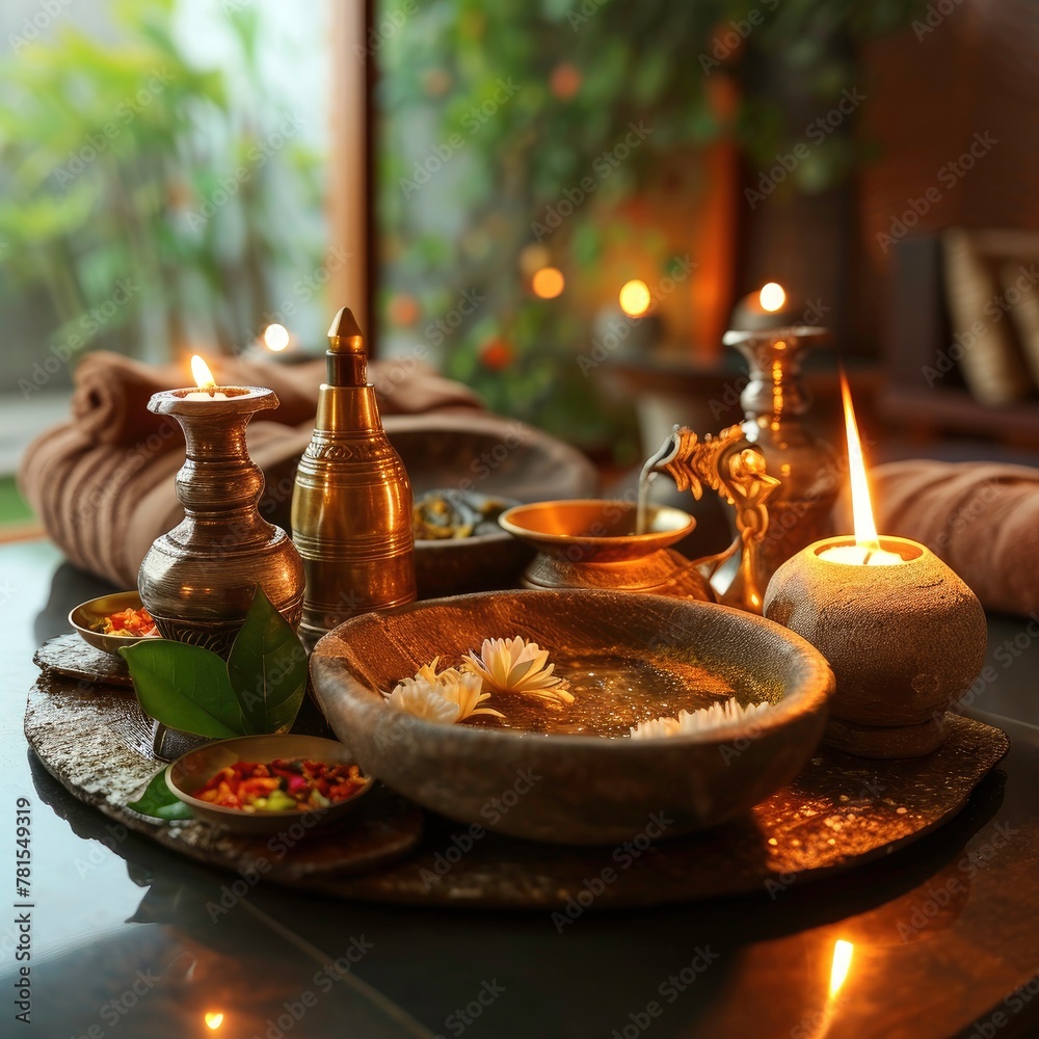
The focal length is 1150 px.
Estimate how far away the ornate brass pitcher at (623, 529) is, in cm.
90.7
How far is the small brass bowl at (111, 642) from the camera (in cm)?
94.2
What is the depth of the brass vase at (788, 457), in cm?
105.6
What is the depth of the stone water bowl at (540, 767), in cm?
64.2
